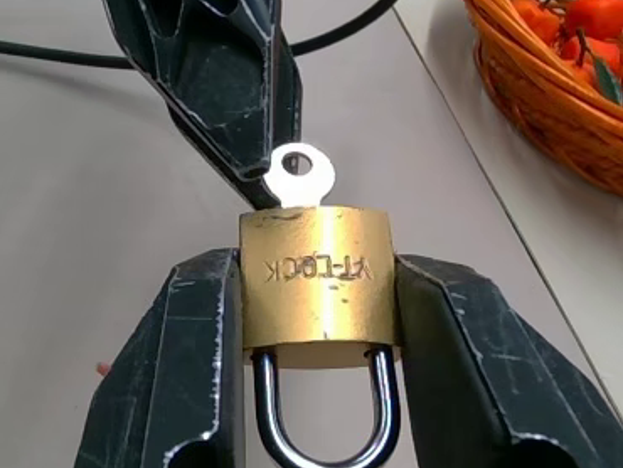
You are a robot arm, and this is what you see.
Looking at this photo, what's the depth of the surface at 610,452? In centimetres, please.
6.4
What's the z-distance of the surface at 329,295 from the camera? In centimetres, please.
9.4
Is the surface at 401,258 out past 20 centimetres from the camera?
No.
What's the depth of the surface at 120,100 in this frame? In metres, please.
0.297
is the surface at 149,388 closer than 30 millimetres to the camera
No.
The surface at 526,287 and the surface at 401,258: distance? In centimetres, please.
24.9
